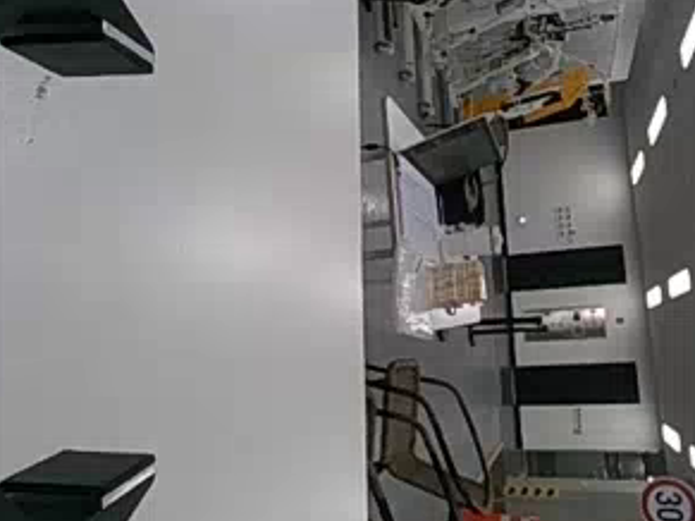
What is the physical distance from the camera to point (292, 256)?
526 mm

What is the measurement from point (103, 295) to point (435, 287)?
1.123m

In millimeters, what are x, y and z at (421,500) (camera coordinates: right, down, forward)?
(590, 1903, 4052)

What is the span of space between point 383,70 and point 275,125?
344.1cm

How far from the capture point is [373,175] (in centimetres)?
346.7

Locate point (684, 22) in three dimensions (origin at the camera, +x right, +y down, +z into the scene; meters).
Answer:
(3.716, -2.637, 5.321)

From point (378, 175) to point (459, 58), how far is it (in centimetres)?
269.1

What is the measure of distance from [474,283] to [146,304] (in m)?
1.113

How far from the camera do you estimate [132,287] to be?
1.081ft

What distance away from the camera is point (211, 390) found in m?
0.390

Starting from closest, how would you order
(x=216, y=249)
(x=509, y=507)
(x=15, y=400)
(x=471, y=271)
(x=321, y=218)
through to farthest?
(x=15, y=400) → (x=216, y=249) → (x=321, y=218) → (x=471, y=271) → (x=509, y=507)

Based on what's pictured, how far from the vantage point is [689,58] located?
5306 mm

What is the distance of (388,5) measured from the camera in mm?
3697

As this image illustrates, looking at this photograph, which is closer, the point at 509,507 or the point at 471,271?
the point at 471,271

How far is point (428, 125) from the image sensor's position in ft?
15.805

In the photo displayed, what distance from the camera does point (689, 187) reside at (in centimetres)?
585.2

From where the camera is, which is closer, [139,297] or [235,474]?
[139,297]

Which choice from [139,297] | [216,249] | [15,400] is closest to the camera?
[15,400]

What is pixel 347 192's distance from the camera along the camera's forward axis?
673mm

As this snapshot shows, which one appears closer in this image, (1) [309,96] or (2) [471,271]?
(1) [309,96]

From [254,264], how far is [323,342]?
0.153m

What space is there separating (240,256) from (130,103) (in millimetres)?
147

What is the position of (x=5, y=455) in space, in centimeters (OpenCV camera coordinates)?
(-15.3, 8.8, 25.1)
